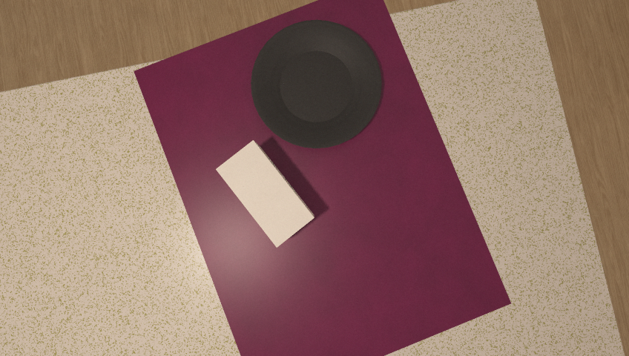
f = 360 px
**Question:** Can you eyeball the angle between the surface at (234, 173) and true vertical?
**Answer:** roughly 90°

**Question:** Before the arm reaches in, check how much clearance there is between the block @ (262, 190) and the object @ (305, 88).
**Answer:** roughly 2.7 centimetres

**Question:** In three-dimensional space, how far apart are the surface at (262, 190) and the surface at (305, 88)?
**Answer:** roughly 16.9 centimetres

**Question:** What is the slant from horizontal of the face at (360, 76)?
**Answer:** roughly 22°

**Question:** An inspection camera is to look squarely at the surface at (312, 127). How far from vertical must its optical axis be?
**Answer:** roughly 23°

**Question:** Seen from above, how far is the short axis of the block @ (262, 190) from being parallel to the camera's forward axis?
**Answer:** roughly 52°

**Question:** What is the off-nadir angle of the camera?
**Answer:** roughly 3°

